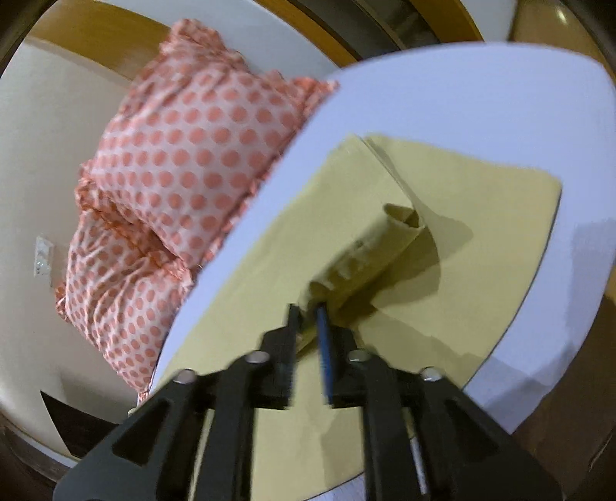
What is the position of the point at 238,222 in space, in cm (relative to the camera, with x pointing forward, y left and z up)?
(38.0, 11.6, 4.7)

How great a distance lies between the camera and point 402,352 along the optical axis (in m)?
0.10

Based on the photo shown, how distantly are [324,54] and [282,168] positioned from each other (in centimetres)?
46.2

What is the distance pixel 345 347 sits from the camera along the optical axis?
85 mm

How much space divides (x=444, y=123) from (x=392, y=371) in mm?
179

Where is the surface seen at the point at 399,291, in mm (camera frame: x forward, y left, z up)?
(121, -50, -22)

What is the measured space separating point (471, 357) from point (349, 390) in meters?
0.06

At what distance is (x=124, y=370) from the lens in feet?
1.46

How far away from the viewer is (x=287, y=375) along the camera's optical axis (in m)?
0.07

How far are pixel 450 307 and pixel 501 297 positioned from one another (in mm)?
27

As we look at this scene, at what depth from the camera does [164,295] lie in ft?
1.47

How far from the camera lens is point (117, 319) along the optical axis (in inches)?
17.20

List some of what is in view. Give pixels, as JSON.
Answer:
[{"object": "pants", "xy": [385, 246]}]

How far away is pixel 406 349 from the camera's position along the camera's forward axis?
0.338 ft

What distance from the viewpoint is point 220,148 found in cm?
32.8

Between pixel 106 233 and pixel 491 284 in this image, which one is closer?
pixel 491 284

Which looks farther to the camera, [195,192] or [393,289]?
[195,192]

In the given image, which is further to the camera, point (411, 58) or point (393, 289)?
point (411, 58)
